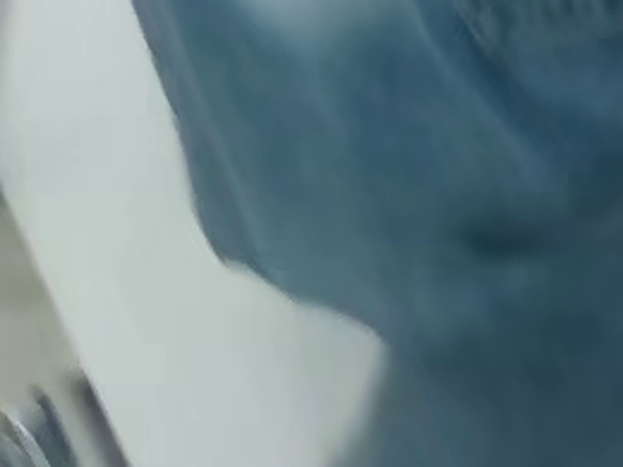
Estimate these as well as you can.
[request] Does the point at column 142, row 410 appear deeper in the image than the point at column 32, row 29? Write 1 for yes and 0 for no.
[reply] 1
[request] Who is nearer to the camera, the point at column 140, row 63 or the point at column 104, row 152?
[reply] the point at column 140, row 63
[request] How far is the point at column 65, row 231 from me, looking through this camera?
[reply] 0.861 meters
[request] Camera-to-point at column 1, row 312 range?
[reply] 1.079 meters
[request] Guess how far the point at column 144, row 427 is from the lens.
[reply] 0.880 meters
